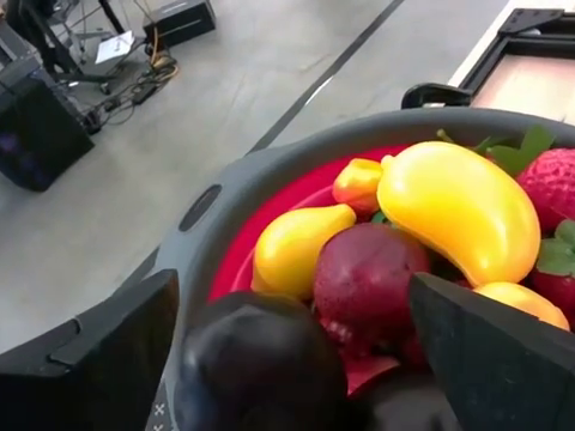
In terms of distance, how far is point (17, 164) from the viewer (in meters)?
2.072

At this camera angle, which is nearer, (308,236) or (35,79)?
(308,236)

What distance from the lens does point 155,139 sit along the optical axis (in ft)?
7.450

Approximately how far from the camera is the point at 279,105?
6.985ft

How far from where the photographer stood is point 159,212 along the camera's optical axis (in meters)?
1.853

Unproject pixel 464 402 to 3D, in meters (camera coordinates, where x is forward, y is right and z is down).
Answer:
(0.085, 0.038, 0.040)

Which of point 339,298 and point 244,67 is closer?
point 339,298

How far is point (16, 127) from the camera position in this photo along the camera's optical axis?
2.000 metres

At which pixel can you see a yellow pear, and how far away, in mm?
(291, 244), 182 mm

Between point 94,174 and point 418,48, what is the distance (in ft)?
6.388

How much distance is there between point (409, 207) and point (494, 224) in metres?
0.029

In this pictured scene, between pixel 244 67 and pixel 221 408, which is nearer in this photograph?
pixel 221 408

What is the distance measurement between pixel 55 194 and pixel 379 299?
98.31 inches

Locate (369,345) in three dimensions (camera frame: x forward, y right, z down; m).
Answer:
(0.141, 0.029, 0.047)

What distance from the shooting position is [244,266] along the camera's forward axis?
19.9cm

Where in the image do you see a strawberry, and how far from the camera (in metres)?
[567, 186], 0.150 metres

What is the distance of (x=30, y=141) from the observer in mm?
2088

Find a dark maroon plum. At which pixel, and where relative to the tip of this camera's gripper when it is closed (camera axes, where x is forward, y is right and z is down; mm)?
[259, 358], offset (0, -10, 21)

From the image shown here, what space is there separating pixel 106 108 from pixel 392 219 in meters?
2.876

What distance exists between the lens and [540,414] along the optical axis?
0.066m
